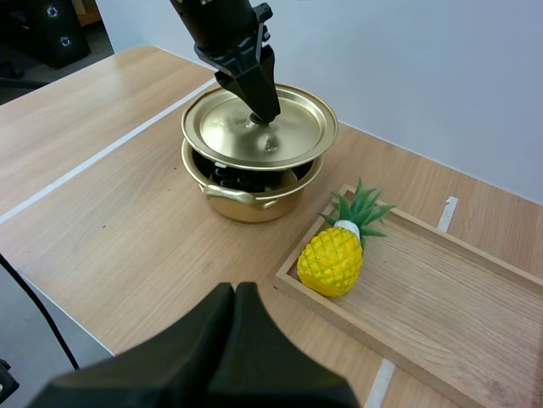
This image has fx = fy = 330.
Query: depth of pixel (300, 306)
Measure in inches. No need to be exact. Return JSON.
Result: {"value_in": 13}
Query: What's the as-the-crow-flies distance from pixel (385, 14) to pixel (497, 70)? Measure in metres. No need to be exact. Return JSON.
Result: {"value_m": 0.15}
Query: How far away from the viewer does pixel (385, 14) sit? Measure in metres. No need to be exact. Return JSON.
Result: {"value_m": 0.40}
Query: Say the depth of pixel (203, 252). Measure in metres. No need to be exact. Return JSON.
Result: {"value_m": 0.37}
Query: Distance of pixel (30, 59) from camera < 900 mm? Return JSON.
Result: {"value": false}
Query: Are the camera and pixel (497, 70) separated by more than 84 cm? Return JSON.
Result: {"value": false}
